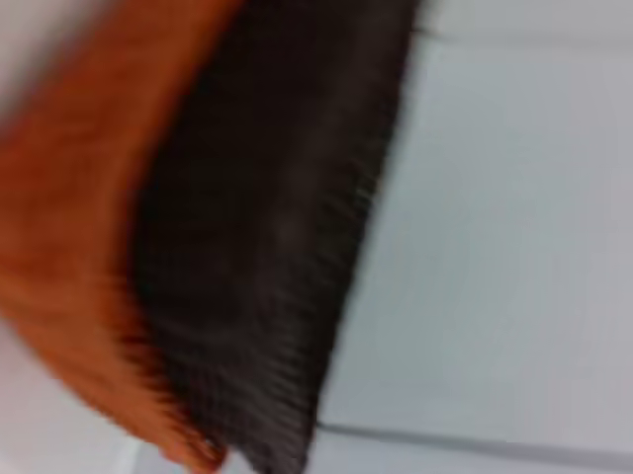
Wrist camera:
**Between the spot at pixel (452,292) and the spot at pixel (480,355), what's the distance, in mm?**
46 mm

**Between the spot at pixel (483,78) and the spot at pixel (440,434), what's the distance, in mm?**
266 mm

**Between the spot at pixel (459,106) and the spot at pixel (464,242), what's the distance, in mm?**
110 mm

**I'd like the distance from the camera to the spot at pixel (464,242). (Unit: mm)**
427 mm

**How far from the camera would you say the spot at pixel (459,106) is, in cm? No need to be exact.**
46 cm

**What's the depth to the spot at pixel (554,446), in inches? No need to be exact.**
15 in

